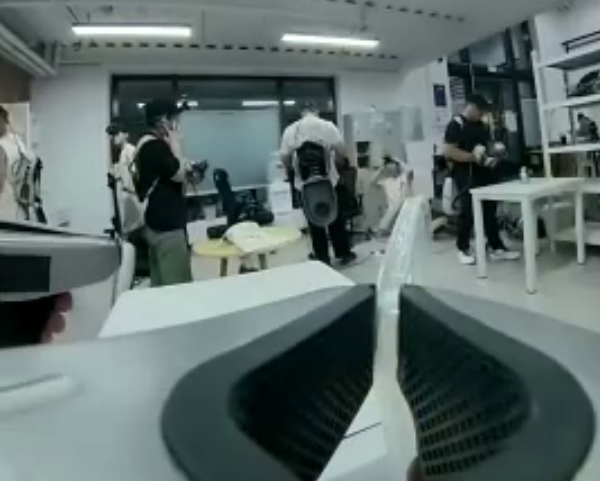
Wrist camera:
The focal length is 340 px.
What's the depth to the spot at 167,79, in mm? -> 4862
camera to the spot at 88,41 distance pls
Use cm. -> 405.1
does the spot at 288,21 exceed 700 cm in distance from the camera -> Nope
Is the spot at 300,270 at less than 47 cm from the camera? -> Nope
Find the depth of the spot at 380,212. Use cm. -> 480.9
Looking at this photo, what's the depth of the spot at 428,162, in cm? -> 540.2
